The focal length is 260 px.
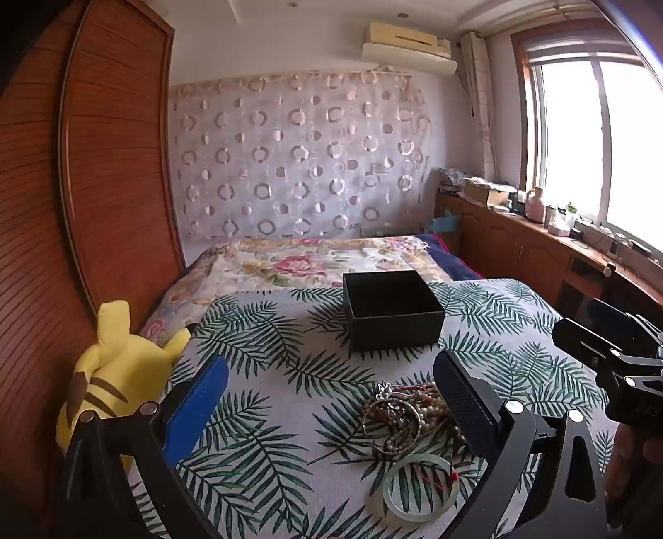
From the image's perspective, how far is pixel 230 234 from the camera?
2131 millimetres

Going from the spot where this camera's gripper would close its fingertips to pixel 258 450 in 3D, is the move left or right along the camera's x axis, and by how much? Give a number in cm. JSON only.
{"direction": "left", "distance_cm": 7.1}

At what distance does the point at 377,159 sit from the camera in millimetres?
1993

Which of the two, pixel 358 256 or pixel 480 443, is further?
pixel 358 256

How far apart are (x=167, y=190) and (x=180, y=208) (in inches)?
41.41

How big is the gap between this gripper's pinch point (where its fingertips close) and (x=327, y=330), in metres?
0.250

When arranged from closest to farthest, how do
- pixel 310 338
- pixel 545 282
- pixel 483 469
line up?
1. pixel 483 469
2. pixel 310 338
3. pixel 545 282

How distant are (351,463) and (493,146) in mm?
2459

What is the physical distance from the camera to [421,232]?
2.306 m

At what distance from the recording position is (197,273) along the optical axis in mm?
1107

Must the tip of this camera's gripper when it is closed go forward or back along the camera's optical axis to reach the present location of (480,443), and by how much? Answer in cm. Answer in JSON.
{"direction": "back", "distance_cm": 7.0}

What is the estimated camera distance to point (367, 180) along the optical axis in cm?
208.2

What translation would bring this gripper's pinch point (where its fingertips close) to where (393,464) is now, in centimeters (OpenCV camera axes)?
(5.9, 13.6, 5.8)

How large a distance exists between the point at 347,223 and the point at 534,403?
2.137 meters

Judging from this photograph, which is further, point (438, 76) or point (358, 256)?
point (438, 76)

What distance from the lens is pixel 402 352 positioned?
327 mm

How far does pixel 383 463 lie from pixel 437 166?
2.458 metres

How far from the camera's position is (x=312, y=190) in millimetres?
2070

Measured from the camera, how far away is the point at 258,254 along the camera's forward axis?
54.30 inches

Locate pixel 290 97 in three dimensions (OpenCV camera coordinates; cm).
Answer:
(-33.2, -151.4, 166.9)

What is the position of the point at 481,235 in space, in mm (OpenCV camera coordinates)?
(1121, -349, 1642)

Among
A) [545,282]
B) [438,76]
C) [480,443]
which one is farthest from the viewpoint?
[438,76]

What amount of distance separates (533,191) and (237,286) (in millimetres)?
1915

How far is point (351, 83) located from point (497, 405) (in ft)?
7.692

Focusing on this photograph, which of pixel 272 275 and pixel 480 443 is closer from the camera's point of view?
pixel 480 443

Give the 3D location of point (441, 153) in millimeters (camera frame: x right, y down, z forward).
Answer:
(1037, -1208, 2019)

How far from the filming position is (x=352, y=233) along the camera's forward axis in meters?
2.288
